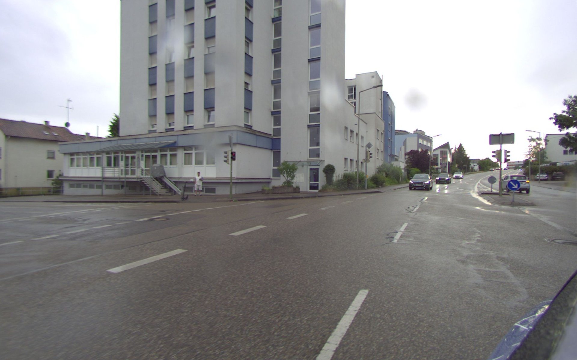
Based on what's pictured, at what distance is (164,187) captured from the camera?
83.9 feet

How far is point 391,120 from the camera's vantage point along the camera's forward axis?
177 ft

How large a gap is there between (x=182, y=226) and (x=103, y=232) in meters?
1.90

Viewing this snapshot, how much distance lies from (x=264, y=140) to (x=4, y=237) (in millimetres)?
19863

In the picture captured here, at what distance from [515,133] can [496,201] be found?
21.0 feet

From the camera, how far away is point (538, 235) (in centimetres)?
737

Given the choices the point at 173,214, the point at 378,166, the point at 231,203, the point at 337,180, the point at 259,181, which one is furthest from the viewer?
the point at 378,166

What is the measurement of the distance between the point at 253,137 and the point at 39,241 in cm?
1842

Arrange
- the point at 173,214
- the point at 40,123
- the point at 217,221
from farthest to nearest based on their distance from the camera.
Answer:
the point at 40,123
the point at 173,214
the point at 217,221

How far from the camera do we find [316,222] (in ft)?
29.0

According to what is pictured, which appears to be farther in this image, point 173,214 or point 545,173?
point 545,173

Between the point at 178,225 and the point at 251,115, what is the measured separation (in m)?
17.4

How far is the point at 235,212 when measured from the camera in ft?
36.3

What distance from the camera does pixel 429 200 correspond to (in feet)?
53.9

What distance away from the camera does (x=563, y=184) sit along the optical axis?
38454 mm

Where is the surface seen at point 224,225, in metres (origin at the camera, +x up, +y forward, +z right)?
(-1.30, 8.22, -1.66)

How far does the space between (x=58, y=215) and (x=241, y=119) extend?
14.0 metres

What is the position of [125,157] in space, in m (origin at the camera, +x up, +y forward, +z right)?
(1.80, 29.97, -16.01)

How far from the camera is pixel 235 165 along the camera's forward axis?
22801mm

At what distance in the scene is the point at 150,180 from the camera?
2431 cm

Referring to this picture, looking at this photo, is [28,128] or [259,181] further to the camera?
[28,128]

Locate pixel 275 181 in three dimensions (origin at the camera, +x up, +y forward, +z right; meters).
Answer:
(-0.41, 27.11, -0.87)

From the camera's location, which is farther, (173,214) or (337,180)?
(337,180)
